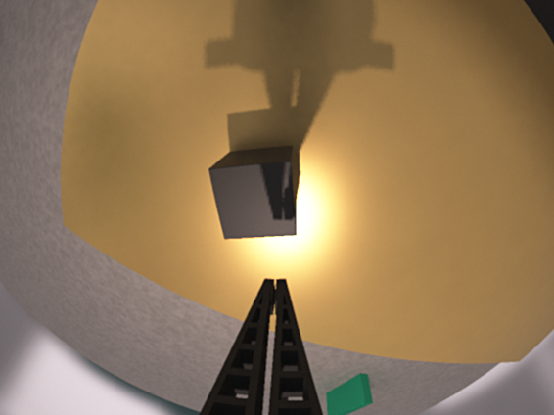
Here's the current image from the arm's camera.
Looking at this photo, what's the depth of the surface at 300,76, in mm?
168 millimeters

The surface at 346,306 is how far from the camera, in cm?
27.2 centimeters

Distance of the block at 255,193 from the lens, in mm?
156 millimeters

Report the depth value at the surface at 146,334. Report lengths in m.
1.714 meters

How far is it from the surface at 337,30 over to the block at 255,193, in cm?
14.5 centimeters

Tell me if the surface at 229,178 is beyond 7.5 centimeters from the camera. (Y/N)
Y

